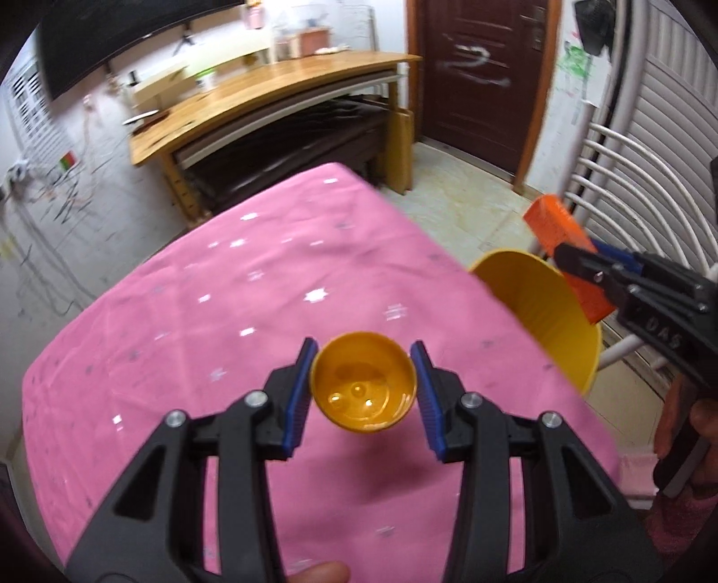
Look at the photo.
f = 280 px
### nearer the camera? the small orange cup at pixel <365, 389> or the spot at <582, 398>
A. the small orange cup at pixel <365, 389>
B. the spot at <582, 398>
A. the small orange cup at pixel <365, 389>

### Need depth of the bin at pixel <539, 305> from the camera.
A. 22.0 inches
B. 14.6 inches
B. 14.6 inches

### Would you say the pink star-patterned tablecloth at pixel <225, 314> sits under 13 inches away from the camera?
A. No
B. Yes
B. Yes

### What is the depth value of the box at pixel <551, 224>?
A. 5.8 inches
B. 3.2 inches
A. 5.8 inches

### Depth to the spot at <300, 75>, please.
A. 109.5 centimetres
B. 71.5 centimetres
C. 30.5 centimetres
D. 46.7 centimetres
B. 71.5 centimetres

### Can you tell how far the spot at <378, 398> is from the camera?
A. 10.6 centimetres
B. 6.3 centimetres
A. 10.6 centimetres

